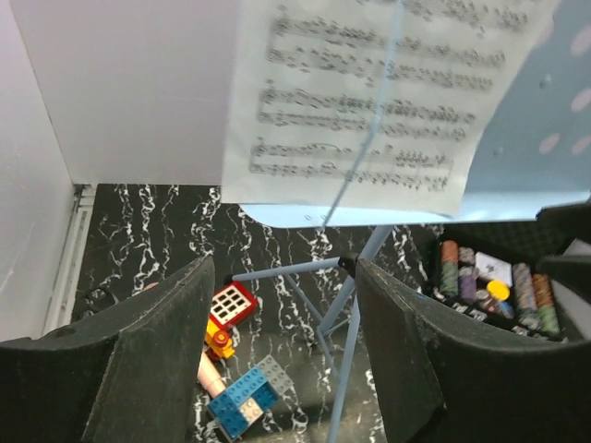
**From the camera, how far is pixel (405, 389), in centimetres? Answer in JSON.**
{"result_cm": 8.8}

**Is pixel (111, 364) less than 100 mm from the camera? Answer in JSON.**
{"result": true}

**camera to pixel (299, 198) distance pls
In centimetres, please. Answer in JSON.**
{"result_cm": 29.4}

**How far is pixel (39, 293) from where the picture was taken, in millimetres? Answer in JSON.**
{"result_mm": 627}

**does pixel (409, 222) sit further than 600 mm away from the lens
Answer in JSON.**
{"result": false}

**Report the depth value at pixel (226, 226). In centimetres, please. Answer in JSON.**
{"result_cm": 84.9}

